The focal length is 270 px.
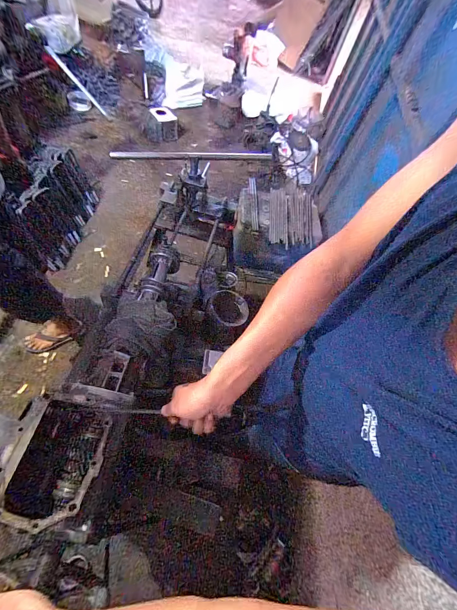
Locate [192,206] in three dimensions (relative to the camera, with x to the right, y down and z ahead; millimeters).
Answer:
(-127, -353, 970)

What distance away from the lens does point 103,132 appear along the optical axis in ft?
7.710

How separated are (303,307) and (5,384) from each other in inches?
57.05

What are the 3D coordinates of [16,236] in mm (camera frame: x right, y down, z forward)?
(-1114, -361, 1432)

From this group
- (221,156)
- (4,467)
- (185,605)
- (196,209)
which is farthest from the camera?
(196,209)

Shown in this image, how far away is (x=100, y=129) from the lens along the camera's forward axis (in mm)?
2332

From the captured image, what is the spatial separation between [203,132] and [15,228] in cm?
178.4

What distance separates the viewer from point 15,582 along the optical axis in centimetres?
46.9

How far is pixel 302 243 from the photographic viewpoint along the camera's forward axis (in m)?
1.587

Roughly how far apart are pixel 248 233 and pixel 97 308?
88.6 centimetres

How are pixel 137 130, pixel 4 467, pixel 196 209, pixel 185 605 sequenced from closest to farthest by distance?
pixel 185 605 → pixel 4 467 → pixel 196 209 → pixel 137 130

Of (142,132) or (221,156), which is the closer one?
(221,156)

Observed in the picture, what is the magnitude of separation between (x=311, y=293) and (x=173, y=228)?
75.4 cm

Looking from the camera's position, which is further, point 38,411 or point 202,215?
point 202,215

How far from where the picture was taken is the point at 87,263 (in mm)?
1624

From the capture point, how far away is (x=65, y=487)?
483 mm

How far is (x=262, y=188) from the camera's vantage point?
2.158m

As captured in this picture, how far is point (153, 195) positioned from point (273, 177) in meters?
0.972

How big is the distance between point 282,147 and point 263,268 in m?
1.302

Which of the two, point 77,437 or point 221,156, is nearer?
point 77,437

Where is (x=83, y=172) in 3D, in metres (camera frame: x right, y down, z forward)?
(-0.917, -0.840, 1.727)

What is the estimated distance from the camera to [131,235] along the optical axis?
1804mm

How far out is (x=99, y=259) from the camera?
1.654 meters
